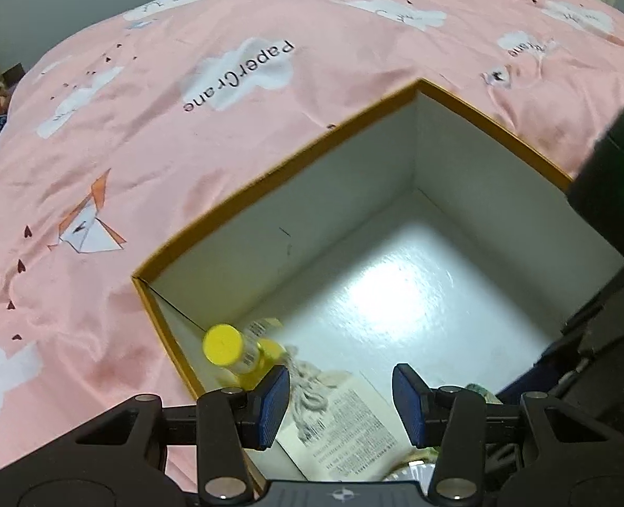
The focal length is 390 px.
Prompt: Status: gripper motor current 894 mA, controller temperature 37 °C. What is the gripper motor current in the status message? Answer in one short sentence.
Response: The gripper motor current is 894 mA.

Prompt: What's the camera depth reading for the spot at <170, 234>? I need it in cm.
Response: The spot at <170, 234> is at a depth of 31.2 centimeters.

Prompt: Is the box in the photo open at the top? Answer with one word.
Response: Yes

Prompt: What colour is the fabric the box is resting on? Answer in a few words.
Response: Pink with white patches

Prompt: In terms of distance to the camera, which is greater: the pink cloud-print bedcover at <129, 139> or the orange-rimmed box at <290, 164>?
Response: Of the two, the pink cloud-print bedcover at <129, 139> and the orange-rimmed box at <290, 164>, the farther is the pink cloud-print bedcover.

Prompt: What's the front-to-back distance from the yellow bottle at <234, 350> to the spot at <179, 127>, relative to the camera? I need it in cm.
Response: The extra depth of the spot at <179, 127> over the yellow bottle at <234, 350> is 24.9 centimeters.

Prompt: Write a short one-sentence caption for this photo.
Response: A robot gripper hovers over an open box holding a few small items on a printed fabric.

